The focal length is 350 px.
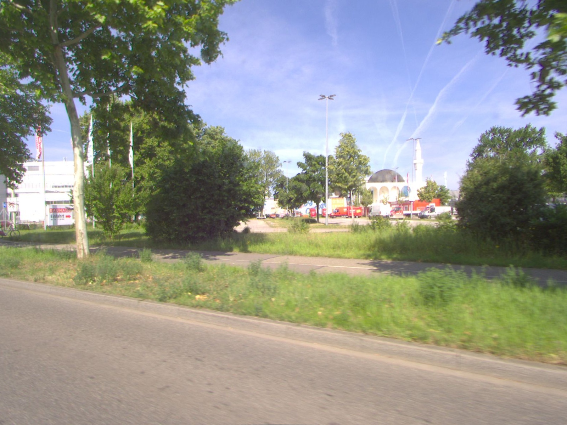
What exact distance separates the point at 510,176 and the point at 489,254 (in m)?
2.66

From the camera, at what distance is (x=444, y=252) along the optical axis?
11.8m

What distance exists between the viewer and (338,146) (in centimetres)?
2264

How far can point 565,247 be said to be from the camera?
34.1 ft

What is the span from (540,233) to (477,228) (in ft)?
5.62

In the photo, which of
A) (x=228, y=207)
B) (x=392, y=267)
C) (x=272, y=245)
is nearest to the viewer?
(x=392, y=267)

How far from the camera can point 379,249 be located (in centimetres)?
1312

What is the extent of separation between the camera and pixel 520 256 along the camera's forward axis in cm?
1095

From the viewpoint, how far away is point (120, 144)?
14232 mm

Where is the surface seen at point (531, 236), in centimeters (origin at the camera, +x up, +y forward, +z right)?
(-83, 1256, 876)

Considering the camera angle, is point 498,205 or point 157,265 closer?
point 157,265

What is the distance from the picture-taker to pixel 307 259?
1226 centimetres

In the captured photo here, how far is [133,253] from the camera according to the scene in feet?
49.2

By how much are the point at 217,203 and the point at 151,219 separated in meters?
4.36

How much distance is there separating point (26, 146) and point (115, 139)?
25.0ft

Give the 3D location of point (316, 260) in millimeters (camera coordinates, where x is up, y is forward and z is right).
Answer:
(-1587, 11915, 1106)

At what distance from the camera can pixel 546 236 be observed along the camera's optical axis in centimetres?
1091

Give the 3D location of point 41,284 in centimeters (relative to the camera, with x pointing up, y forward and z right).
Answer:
(-158, 780, -555)

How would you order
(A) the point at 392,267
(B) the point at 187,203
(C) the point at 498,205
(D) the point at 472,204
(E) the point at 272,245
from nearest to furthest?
(A) the point at 392,267
(C) the point at 498,205
(D) the point at 472,204
(E) the point at 272,245
(B) the point at 187,203

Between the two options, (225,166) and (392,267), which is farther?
(225,166)

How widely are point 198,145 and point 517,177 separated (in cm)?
1121

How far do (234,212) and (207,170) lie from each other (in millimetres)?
2342

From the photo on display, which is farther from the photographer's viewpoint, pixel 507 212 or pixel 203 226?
pixel 203 226
